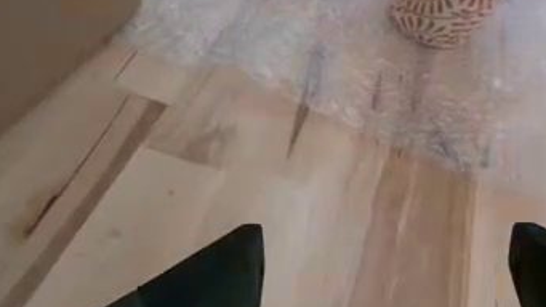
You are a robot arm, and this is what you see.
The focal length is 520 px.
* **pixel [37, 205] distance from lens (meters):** 0.24
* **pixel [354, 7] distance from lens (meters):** 0.37
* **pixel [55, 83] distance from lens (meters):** 0.29
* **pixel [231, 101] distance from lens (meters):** 0.30
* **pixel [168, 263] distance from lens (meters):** 0.23
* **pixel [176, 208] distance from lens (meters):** 0.25
